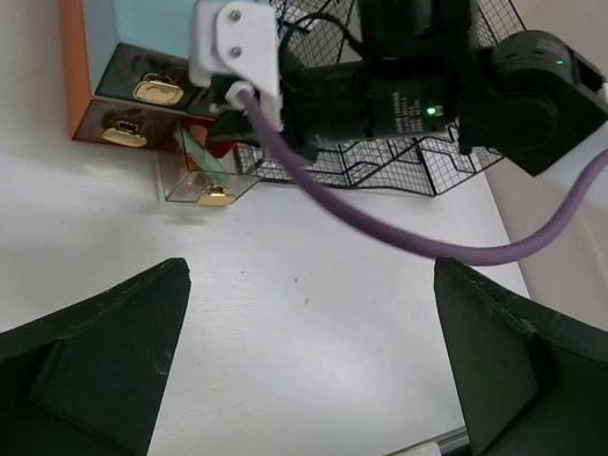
From where the camera is, is pixel (x=91, y=207) the more distant one compared to pixel (x=462, y=79)? Yes or no? -> yes
Pixel (x=6, y=172) or pixel (x=431, y=8), farther from camera? -> Of pixel (x=6, y=172) and pixel (x=431, y=8), the more remote from the camera is pixel (x=6, y=172).
how far away is pixel (x=355, y=11) from the camera in this shot -> From the viewpoint of this photo, pixel (x=355, y=11) is 28 cm away.
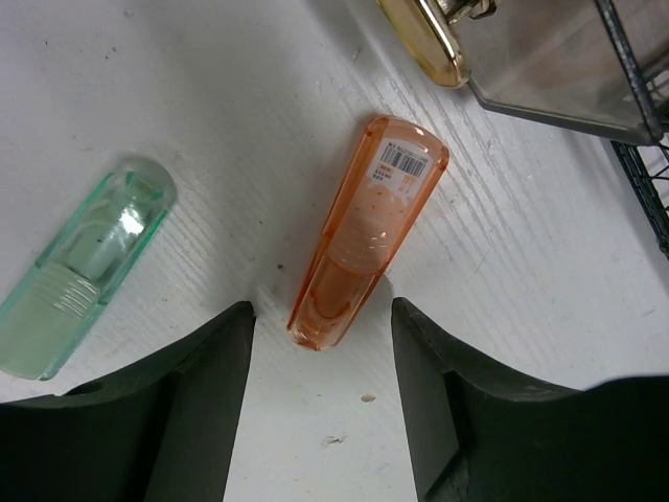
Pixel (x=171, y=462) or pixel (x=232, y=151), farther from camera? -> Of pixel (x=171, y=462) and pixel (x=232, y=151), the more remote from the camera is pixel (x=232, y=151).
how far away is pixel (x=396, y=108) from the camera in this shot -> From the viewpoint of this photo, pixel (x=396, y=108) is 13 cm away.
